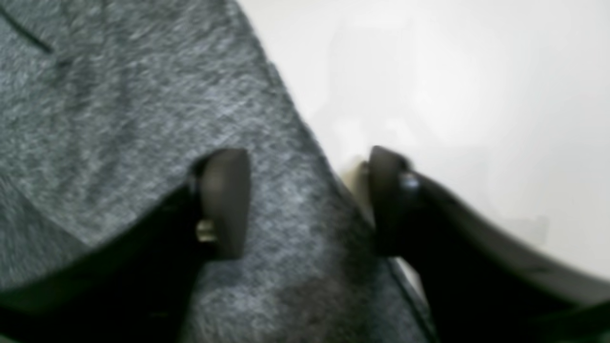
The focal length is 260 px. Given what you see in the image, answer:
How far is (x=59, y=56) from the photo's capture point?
0.373 ft

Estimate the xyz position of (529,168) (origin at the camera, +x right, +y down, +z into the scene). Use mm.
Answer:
(90, -1, 105)

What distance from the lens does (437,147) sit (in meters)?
0.105

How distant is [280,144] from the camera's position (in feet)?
0.374

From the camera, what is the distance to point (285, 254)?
11.4 cm

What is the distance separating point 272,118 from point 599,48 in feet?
0.437

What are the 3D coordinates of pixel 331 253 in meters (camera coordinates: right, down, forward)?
(0.011, 0.035, 0.114)

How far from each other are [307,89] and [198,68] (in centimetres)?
5.0

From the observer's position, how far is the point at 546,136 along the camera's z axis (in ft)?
0.340

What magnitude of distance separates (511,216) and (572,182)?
2.8cm

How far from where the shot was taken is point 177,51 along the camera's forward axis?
113mm

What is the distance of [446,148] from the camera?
0.104 metres

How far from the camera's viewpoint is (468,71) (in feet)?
0.333

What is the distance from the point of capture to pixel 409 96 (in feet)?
0.337

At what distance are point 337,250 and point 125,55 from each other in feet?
0.412

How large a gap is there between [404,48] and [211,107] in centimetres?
8.2

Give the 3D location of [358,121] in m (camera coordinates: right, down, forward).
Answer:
(0.020, -0.020, 0.104)
